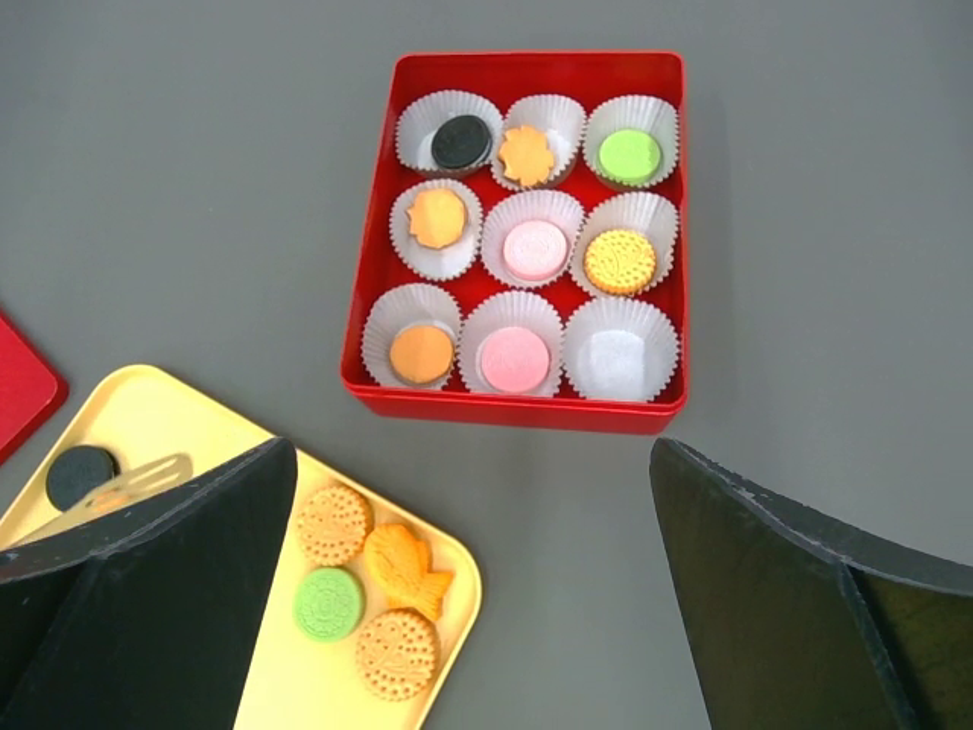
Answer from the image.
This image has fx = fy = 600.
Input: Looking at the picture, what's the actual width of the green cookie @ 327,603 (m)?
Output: 0.044
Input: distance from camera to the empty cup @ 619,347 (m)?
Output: 0.393
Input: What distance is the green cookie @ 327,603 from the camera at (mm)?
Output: 360
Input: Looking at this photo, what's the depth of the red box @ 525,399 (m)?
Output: 0.341
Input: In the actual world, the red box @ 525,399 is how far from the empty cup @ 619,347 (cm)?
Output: 8.9
